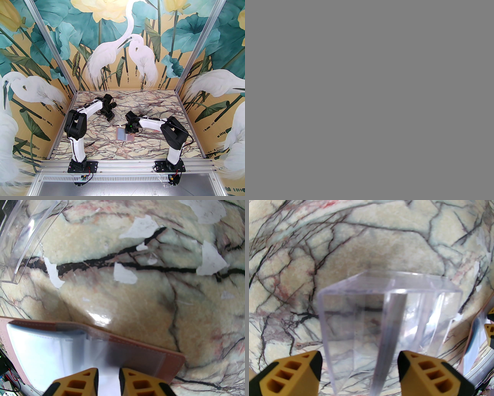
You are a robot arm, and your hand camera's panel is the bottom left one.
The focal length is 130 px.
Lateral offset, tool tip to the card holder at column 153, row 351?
2.6 centimetres to the right
